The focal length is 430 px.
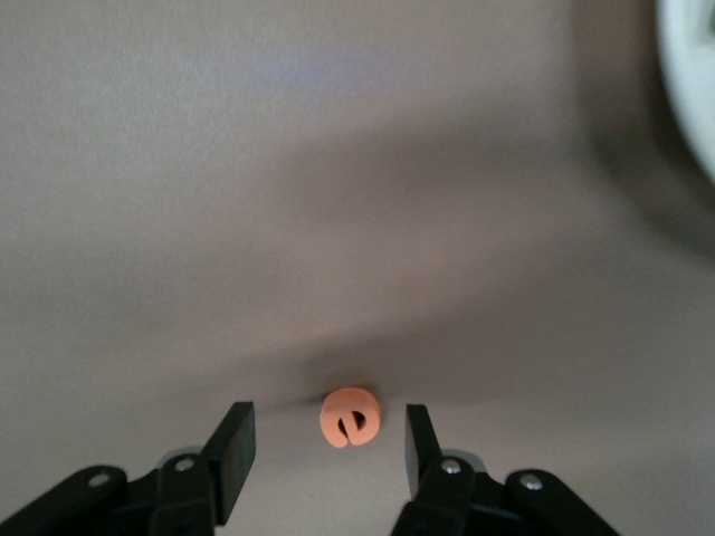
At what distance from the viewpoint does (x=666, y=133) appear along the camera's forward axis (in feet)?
0.49

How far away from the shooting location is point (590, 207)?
0.16 m

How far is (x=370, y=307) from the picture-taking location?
17.4 centimetres

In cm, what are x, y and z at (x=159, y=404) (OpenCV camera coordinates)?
(-8.9, 6.0, 19.1)

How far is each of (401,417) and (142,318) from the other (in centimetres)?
11.8

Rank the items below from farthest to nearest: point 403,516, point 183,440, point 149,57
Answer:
1. point 183,440
2. point 149,57
3. point 403,516

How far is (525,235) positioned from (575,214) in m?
0.02

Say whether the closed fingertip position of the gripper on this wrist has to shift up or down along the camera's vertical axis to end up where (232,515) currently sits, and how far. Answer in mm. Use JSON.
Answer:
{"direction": "down", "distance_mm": 61}

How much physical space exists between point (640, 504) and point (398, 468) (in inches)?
4.58

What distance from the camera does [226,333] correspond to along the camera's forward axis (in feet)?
0.59

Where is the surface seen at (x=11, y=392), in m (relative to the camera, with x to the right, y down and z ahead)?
(-0.155, 0.055, 0.191)

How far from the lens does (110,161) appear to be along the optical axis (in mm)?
158

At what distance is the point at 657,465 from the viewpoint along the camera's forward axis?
7.69 inches

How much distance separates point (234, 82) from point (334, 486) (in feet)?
0.59

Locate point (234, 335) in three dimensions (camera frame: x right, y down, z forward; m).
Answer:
(-0.052, 0.027, 0.179)

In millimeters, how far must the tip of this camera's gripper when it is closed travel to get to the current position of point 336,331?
37

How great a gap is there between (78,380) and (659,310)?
24.6cm

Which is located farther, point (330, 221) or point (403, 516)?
point (330, 221)

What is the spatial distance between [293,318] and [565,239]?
110 millimetres

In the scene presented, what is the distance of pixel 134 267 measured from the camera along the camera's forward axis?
171 mm

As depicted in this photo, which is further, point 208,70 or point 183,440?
point 183,440

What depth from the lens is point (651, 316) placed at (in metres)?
0.17

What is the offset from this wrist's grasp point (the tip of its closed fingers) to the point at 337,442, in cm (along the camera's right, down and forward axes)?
(0.1, 1.5, 2.2)

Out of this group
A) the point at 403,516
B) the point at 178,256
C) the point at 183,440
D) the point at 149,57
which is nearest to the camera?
the point at 403,516

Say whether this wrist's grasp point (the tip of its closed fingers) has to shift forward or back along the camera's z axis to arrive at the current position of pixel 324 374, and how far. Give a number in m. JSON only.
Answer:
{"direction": "forward", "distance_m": 0.020}

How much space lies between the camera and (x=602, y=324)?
0.17 m

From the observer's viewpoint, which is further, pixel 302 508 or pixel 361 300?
pixel 302 508
